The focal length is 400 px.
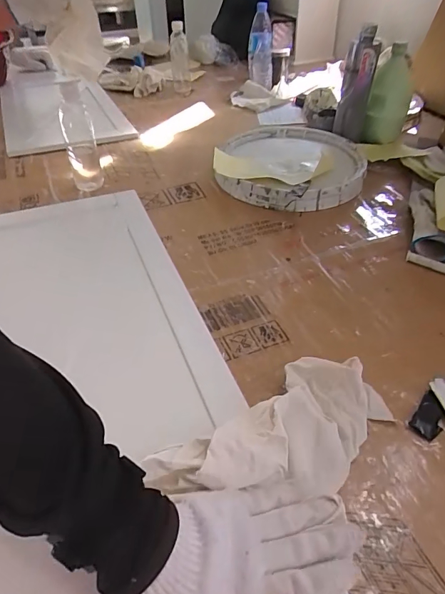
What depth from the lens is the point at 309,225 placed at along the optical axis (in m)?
0.683

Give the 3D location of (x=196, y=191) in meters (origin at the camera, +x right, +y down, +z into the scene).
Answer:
(-0.050, -0.201, 0.770)

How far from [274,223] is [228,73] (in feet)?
2.856

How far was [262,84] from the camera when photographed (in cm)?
116.3

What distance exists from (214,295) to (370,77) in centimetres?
55.0

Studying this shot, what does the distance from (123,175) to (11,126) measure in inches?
19.11

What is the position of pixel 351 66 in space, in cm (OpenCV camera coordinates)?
(24.5, -43.6, 76.3)

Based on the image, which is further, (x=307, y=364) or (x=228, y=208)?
(x=228, y=208)

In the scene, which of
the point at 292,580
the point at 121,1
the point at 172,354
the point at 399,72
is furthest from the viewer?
the point at 121,1

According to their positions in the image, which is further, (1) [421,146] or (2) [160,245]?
(1) [421,146]

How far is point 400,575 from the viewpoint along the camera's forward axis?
0.318 metres

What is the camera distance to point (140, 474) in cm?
27.6

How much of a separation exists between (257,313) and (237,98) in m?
0.809

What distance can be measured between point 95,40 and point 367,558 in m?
1.187

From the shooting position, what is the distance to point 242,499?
12.64 inches

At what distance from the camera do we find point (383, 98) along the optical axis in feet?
2.750

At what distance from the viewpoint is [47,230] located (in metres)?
0.695

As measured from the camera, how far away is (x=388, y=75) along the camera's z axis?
819 mm

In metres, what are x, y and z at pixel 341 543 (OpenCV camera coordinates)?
(0.089, 0.183, 0.300)

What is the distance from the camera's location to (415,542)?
0.336 m

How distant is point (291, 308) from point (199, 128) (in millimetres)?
625

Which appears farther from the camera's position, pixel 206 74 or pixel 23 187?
pixel 206 74

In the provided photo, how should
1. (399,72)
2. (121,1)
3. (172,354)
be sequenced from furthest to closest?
(121,1)
(399,72)
(172,354)
